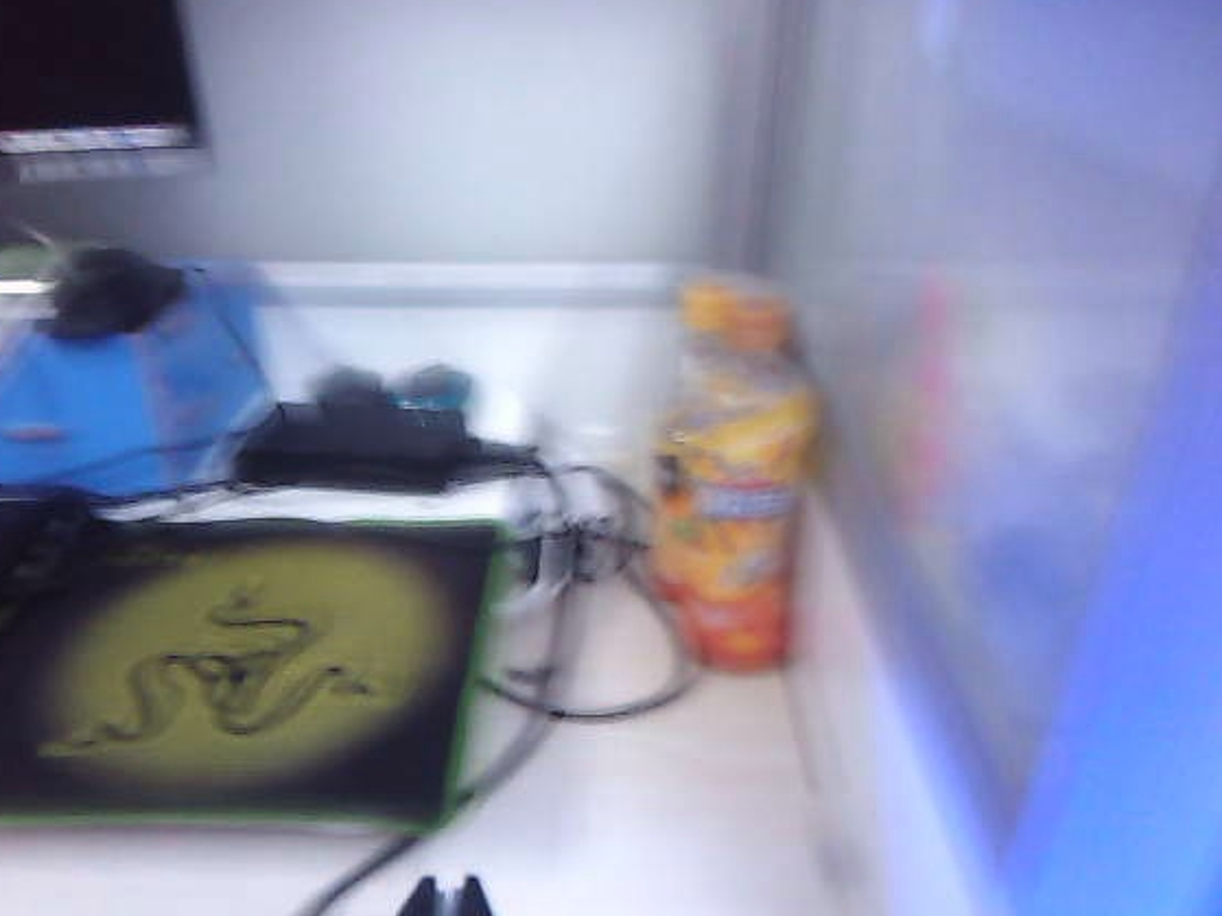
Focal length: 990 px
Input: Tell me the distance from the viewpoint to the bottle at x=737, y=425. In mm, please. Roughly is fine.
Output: 556 mm
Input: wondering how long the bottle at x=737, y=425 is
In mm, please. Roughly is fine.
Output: 233 mm
